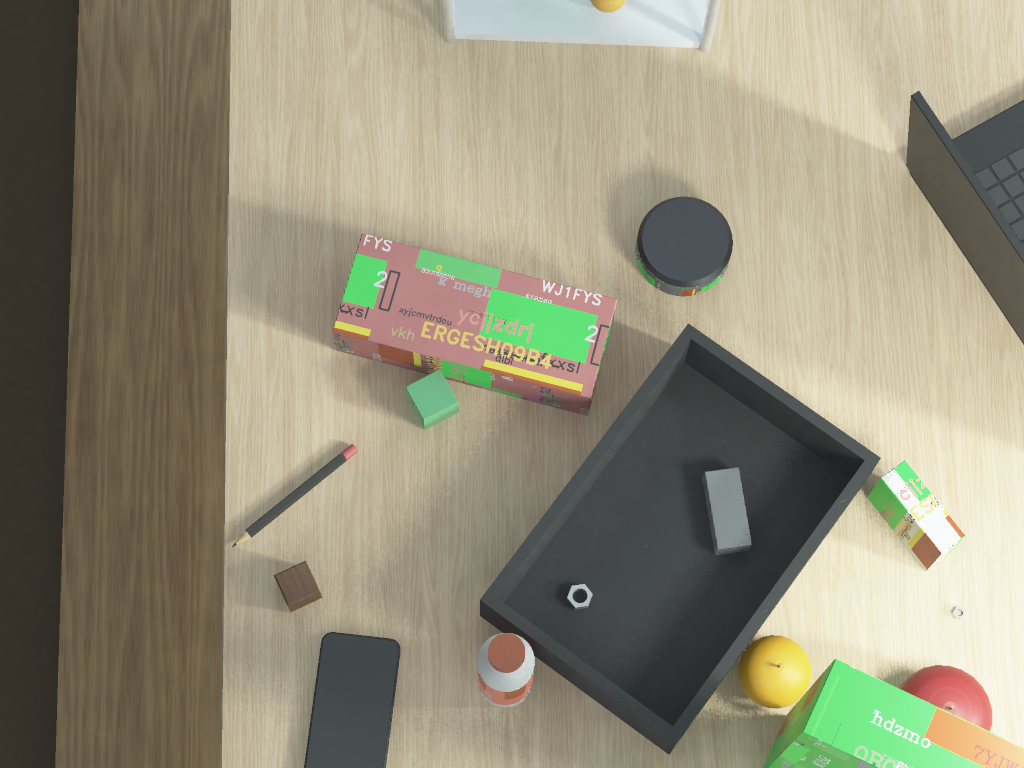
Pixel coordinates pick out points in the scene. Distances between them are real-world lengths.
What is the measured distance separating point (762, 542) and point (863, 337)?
0.211 metres

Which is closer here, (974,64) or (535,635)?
(535,635)

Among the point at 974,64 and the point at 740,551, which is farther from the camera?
the point at 974,64

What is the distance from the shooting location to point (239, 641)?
2040 mm

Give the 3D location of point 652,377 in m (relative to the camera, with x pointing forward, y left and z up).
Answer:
(2.030, -0.120, 0.006)

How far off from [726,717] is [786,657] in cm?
8.3

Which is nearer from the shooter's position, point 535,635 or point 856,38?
point 535,635

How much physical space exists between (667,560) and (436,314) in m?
0.292

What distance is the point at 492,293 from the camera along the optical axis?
6.775 ft

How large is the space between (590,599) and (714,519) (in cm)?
12.7

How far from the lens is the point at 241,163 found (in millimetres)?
2160

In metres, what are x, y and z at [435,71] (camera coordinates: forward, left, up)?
(2.187, 0.070, 0.287)

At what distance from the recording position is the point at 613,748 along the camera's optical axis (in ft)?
6.622

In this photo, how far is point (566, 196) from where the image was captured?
215.5cm

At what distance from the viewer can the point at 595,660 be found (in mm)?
2036

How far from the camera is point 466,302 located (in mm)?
2063

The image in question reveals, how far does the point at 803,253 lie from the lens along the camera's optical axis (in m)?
2.142

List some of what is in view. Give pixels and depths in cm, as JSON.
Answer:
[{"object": "block", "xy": [727, 511], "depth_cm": 204.7}, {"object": "box", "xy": [915, 516], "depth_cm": 200.0}]
